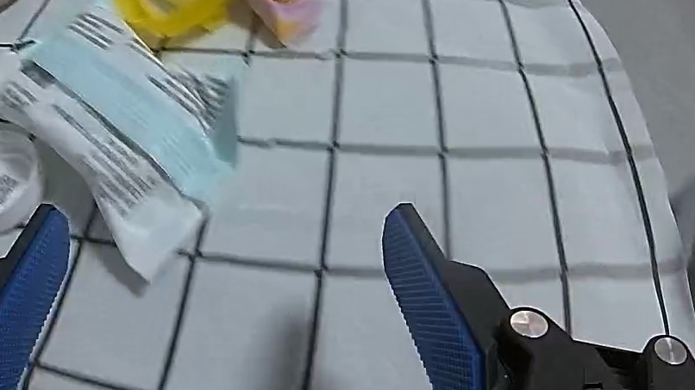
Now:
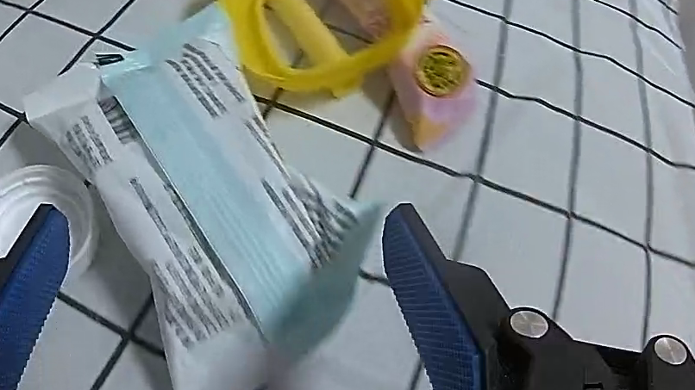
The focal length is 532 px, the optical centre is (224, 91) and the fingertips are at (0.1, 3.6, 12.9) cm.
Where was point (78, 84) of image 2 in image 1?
[4, 67]
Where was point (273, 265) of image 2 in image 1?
[171, 131]
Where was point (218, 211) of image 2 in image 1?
[123, 106]
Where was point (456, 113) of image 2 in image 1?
[307, 11]
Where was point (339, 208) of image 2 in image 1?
[210, 79]
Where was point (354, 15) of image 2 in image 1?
out of view
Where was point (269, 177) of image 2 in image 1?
[153, 74]
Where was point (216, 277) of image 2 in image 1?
[130, 153]
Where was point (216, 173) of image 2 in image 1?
[114, 82]
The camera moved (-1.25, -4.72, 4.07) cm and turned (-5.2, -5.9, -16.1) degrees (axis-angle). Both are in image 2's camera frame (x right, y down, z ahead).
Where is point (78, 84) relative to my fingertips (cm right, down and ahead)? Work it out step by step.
Same point in image 1: (4, 67)
Lens distortion: small
With the camera's turn undone = (4, 67) rotated by (5.2, 5.9, 16.1) degrees = (84, -31)
Shift in y = -31 - 84 = -115 px
Pixels from centre = -31 - 91 = -122 px
Depth = (focal length × move down - pixels from centre × move ahead) / shift = (532 × (-4.72) - (-122) × 4.07) / (-115) = (-2511.04 - (-496.54)) / (-115) = -2014.5 / (-115) = 17.5 cm
Right of the camera ≈ -5.0 cm
Down from the camera ≈ -0.2 cm
Offset = (right, down, depth) - fingertips = (-5.0, -0.2, 17.5) - (0.1, 3.6, 12.9) = (-5.1, -3.8, 4.6) cm
Between the fingers? no
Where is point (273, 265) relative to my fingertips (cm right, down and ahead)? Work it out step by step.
Same point in image 1: (171, 131)
Lens distortion: small
With the camera's turn undone = (171, 131) rotated by (5.2, 5.9, 16.1) degrees = (223, 75)
Shift in y = 75 - 265 = -190 px
Pixels from centre = 75 - 91 = -16 px
Depth = (focal length × move down - pixels from centre × move ahead) / shift = (532 × (-4.72) - (-16) × 4.07) / (-190) = (-2511.04 - (-65.12)) / (-190) = -2445.92 / (-190) = 12.9 cm
Right of the camera ≈ 1.2 cm
Down from the camera ≈ 4.4 cm
Offset = (right, down, depth) - fingertips = (1.2, 4.4, 12.9) - (0.1, 3.6, 12.9) = (1.1, 0.8, 0.0) cm
Between the fingers? yes
